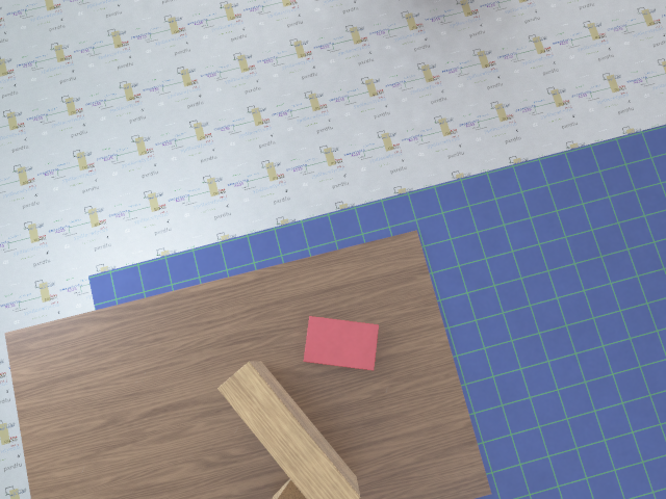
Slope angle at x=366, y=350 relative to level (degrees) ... 0°
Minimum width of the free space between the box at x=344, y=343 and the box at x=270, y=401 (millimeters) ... 51 millimetres
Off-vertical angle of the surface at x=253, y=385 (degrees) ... 90°
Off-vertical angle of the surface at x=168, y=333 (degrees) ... 90°
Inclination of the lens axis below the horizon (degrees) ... 80°
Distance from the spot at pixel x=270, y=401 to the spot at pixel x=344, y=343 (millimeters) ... 185 millimetres
